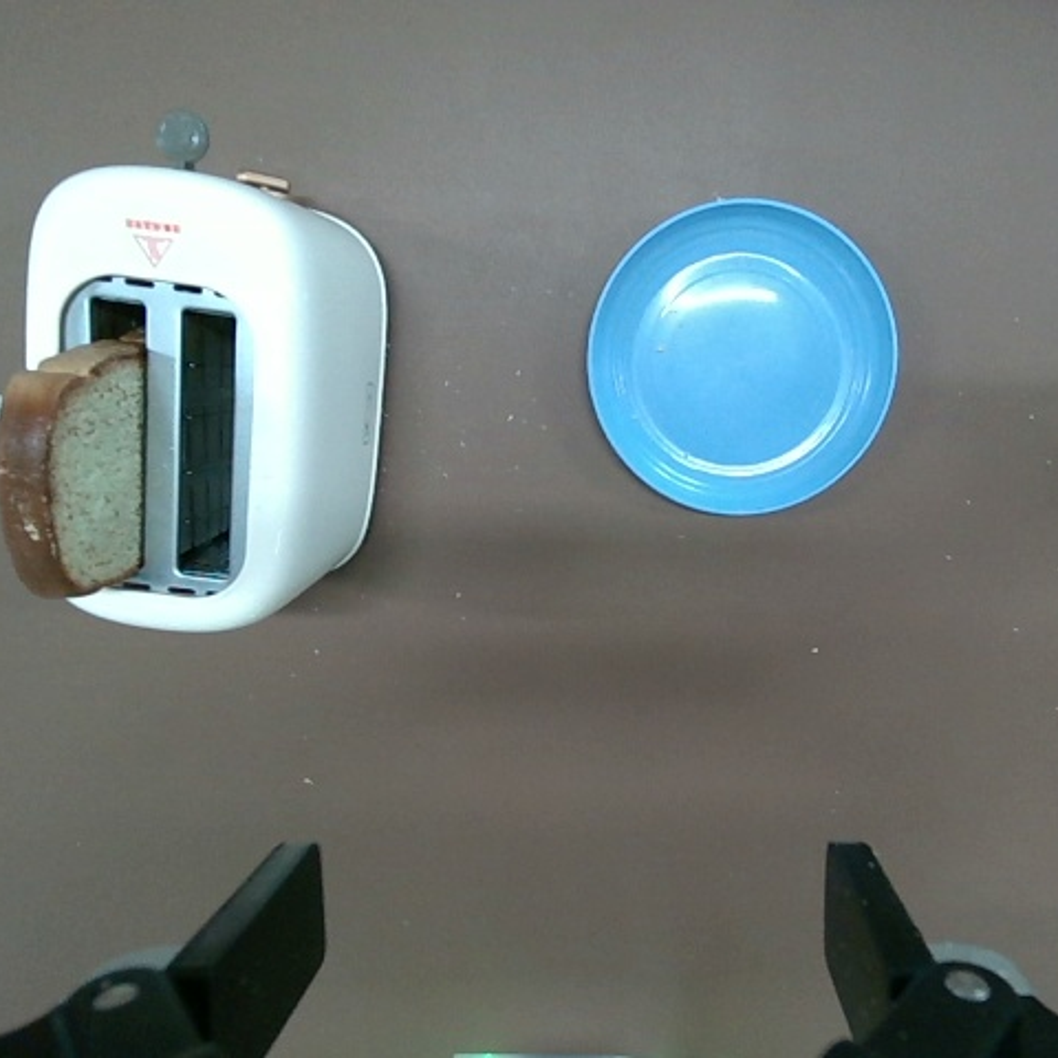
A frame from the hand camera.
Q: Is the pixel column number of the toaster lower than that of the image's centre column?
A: Yes.
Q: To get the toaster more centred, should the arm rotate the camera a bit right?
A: No.
